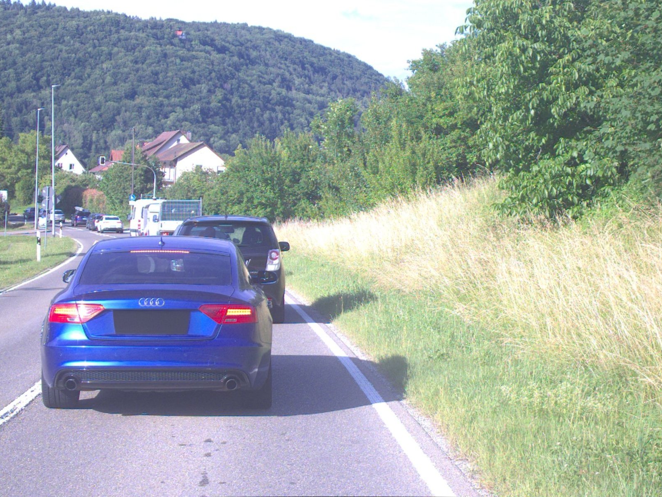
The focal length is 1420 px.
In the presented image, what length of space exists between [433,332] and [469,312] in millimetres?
2066

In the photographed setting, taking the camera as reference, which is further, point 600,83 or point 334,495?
point 600,83

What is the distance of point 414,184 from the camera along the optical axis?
167ft

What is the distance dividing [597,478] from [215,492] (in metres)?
2.13

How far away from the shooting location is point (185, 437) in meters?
10.0

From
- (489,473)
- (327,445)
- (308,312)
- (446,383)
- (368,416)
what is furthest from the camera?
(308,312)

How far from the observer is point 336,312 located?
23.5m

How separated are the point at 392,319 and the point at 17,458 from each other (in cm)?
1096

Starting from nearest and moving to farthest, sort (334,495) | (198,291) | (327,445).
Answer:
(334,495) → (327,445) → (198,291)

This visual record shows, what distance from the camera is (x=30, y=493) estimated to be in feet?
26.0

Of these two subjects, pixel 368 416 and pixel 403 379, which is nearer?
pixel 368 416

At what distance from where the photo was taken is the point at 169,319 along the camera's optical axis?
1043cm

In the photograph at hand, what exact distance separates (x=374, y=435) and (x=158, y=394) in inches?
63.0

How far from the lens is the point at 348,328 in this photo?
20.5m

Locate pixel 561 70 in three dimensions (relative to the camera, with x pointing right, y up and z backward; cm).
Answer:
(451, 346, -2774)

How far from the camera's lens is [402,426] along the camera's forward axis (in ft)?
35.1

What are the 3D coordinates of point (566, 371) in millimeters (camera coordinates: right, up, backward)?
(2254, -1171, -13599)

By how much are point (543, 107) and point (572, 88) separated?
664 mm

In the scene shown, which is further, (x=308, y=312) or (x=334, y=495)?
(x=308, y=312)

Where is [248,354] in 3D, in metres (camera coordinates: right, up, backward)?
(-0.61, -0.77, -10.41)

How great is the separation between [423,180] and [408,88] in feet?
52.4

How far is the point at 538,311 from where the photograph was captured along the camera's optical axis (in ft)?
55.2

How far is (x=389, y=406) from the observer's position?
1188 cm
